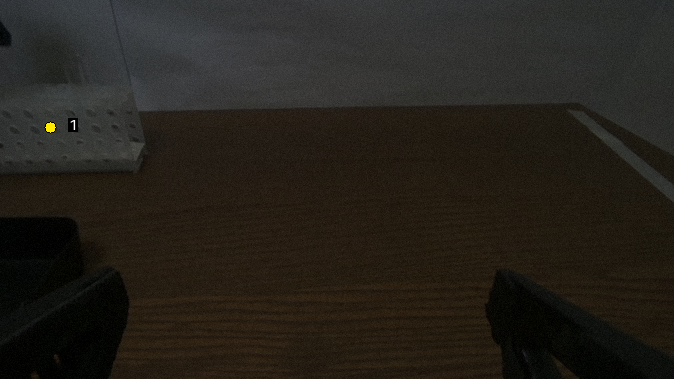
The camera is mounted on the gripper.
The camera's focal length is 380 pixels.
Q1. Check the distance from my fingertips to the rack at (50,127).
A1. 44.5 centimetres

